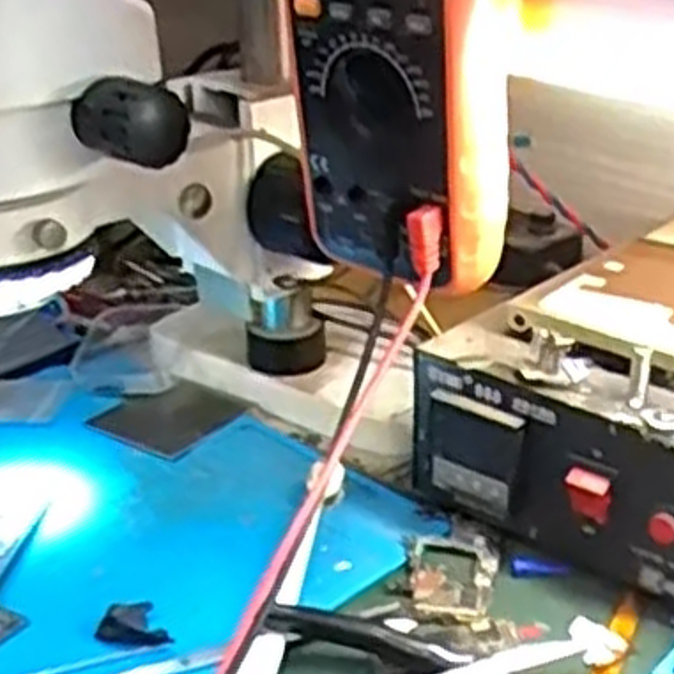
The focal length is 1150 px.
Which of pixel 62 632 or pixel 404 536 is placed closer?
pixel 62 632

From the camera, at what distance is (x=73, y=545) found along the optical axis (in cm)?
53.7

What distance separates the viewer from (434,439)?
21.00 inches

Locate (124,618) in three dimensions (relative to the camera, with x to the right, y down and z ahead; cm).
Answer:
(-8.6, 11.6, 48.2)

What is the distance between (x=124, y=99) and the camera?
45.0 cm

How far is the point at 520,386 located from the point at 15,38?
0.769 ft

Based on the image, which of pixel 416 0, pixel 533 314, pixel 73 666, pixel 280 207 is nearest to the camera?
pixel 416 0

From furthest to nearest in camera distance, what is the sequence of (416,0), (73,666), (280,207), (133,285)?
(133,285) > (280,207) > (73,666) > (416,0)

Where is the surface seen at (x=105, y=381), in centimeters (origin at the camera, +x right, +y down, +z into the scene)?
(-12.8, 2.6, 66.9)

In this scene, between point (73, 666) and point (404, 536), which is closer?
point (73, 666)

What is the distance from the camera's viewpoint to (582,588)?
0.49 meters

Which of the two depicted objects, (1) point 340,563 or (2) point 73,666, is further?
(1) point 340,563

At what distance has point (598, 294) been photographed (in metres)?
0.53

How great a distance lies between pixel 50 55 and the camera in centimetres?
44.4

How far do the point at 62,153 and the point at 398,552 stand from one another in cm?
22.3

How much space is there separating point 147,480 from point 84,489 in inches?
1.25

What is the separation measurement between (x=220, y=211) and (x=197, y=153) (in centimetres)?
3.4

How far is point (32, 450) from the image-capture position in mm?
627

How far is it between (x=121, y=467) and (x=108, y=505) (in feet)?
0.14

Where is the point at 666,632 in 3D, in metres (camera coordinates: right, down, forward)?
(0.137, 0.124, 0.463)

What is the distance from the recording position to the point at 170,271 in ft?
2.82

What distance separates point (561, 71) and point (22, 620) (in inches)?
12.43

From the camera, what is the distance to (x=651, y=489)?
463 mm
